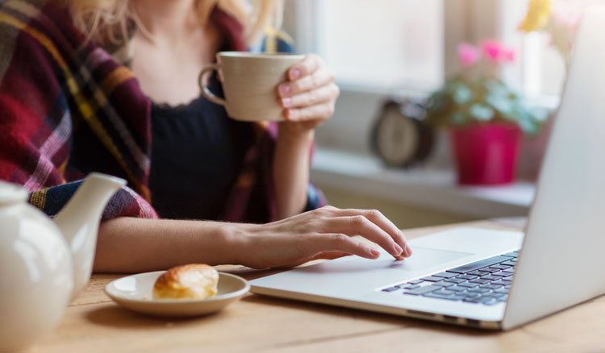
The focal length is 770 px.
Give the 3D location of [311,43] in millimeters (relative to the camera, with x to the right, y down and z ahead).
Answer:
(33, -477, 2779)

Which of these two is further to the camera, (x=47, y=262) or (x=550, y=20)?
(x=550, y=20)

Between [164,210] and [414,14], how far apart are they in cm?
125

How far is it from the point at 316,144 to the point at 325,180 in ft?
1.39

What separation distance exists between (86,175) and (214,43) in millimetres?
375

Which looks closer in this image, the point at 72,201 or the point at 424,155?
the point at 72,201

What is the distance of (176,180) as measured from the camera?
1385mm

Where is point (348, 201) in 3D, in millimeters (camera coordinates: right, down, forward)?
(136, 74, 2311)

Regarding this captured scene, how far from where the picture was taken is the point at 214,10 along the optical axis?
4.88 ft

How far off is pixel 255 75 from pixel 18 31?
41 centimetres

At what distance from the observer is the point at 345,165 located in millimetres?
2363

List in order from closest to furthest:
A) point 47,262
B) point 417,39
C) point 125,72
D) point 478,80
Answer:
point 47,262 < point 125,72 < point 478,80 < point 417,39

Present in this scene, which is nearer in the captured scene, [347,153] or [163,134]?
[163,134]

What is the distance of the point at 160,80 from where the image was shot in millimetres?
1395

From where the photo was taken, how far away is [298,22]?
2.79 metres

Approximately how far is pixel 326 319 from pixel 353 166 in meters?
1.68

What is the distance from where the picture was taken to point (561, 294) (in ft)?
2.24

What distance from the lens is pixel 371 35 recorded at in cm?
250

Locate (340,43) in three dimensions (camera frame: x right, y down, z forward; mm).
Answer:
(130, -462, 2678)

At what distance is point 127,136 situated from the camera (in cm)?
127

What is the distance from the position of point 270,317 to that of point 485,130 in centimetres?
127

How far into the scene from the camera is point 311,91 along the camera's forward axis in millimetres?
1149

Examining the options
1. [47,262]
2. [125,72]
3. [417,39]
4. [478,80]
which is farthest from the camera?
[417,39]
